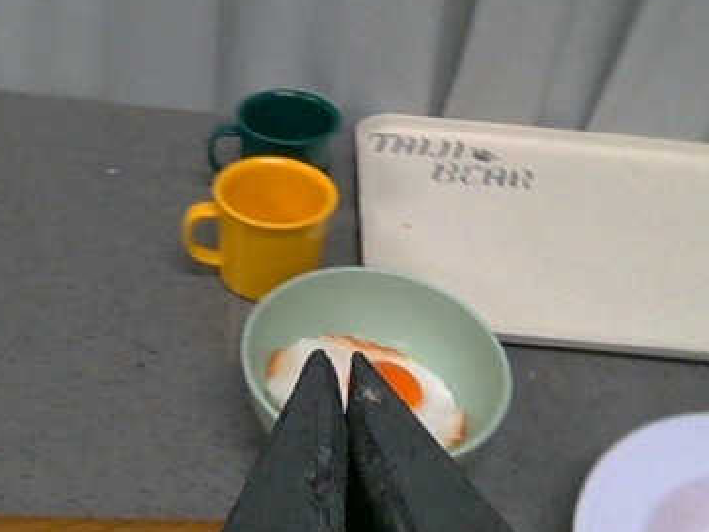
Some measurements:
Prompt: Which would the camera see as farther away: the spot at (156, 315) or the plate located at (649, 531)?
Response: spot at (156, 315)

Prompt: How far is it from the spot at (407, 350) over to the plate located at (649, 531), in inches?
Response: 6

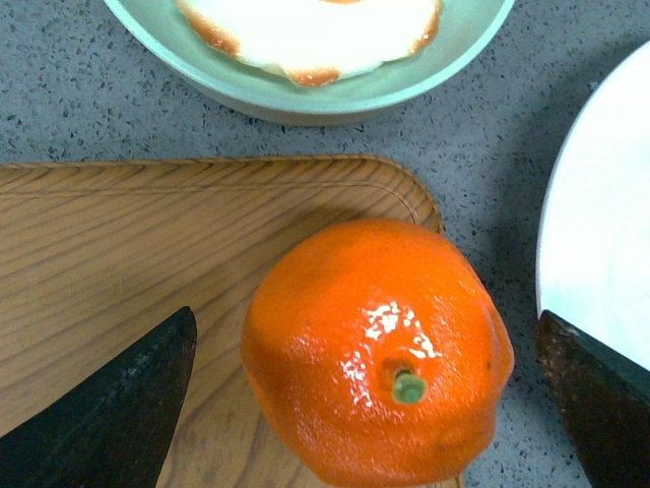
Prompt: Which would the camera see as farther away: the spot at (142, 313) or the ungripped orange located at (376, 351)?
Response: spot at (142, 313)

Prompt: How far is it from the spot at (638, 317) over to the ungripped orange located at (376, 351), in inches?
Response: 6

